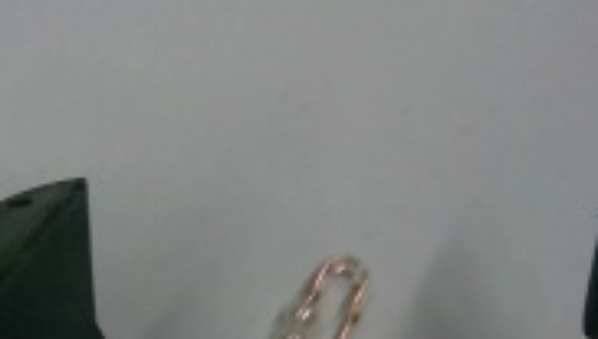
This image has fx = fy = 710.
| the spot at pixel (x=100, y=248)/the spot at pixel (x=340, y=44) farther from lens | the spot at pixel (x=340, y=44) |
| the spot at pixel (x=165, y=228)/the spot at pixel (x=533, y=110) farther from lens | the spot at pixel (x=533, y=110) |
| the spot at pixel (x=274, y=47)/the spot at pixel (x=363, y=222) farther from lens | the spot at pixel (x=274, y=47) |
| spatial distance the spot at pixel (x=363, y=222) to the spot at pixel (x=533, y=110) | 5.4 cm |
